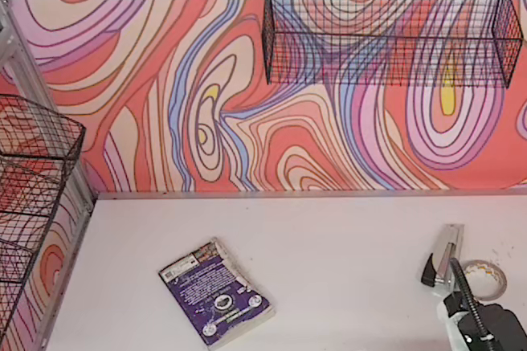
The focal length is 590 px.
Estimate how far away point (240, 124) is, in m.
1.16
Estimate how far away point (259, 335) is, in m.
1.01
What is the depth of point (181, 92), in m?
1.10
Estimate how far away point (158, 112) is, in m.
1.12
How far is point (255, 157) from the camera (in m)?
1.21
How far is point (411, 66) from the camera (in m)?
1.07
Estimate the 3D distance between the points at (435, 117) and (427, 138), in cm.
4.9
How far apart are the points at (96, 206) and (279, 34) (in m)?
0.56
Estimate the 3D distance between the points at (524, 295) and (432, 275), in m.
0.17
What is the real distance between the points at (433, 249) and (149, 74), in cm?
61.6
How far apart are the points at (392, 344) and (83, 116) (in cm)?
72.6
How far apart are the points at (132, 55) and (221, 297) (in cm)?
45.3
